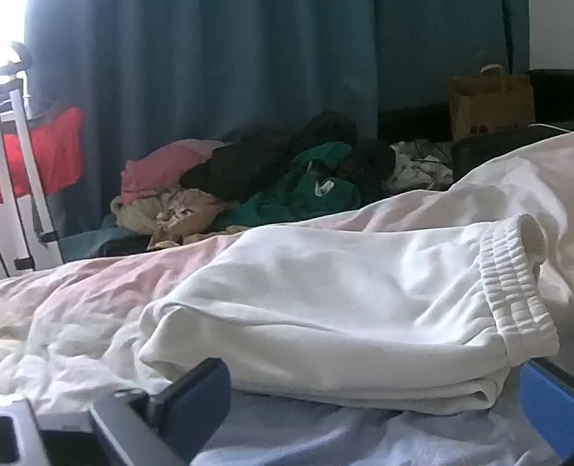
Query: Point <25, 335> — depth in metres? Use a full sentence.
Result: The distance from the camera to point <25, 335> is 0.60 meters.
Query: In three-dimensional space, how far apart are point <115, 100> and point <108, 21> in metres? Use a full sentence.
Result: The Euclidean distance from point <115, 100> to point <108, 21> measures 0.25 meters.
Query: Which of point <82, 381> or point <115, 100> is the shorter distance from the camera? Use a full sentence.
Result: Out of point <82, 381> and point <115, 100>, closest to the camera is point <82, 381>.
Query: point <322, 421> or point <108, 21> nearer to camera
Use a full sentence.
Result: From the camera's viewpoint, the closer of point <322, 421> and point <108, 21> is point <322, 421>.
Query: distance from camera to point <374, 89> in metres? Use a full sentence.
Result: Point <374, 89> is at a depth of 1.80 meters.
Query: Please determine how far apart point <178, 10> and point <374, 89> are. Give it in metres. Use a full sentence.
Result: Between point <178, 10> and point <374, 89>, the distance is 0.71 meters.
